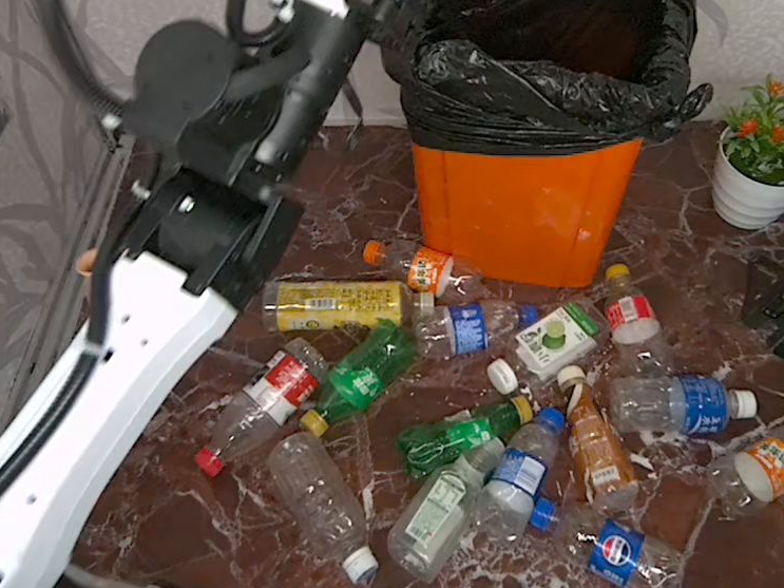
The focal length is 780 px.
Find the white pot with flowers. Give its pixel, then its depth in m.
(769, 151), 1.005 m
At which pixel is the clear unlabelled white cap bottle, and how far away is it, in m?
(317, 492), 0.816 m
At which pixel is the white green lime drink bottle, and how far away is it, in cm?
(567, 333), 95.6 cm
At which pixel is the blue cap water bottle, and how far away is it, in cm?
(505, 501), 81.7 cm
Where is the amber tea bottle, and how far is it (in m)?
(604, 467), 0.825 m
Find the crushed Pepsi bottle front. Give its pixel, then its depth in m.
(631, 561), 0.771 m
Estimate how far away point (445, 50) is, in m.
0.743
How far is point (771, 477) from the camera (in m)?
0.827
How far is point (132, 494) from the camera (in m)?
0.865
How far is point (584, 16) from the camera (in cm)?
98.7
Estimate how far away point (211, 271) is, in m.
0.441
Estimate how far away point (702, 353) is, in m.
0.985
